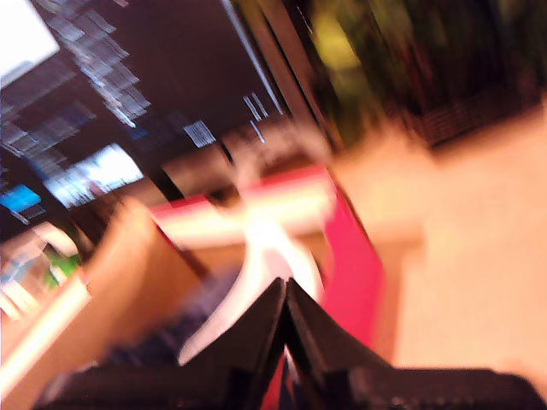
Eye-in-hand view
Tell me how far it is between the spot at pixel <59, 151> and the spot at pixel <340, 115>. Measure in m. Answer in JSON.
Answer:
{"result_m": 0.373}
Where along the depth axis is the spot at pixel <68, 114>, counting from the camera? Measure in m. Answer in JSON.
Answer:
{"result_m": 0.488}
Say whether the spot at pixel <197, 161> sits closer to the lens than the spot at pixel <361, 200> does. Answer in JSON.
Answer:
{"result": false}
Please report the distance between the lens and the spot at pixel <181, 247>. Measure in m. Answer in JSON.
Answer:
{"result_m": 0.390}
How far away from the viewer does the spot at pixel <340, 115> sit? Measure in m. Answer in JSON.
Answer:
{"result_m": 0.494}
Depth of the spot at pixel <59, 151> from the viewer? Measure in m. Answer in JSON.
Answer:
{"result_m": 0.519}
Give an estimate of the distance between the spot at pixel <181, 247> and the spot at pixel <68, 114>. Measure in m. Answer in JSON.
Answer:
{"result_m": 0.247}
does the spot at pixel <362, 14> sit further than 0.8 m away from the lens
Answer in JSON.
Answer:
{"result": false}
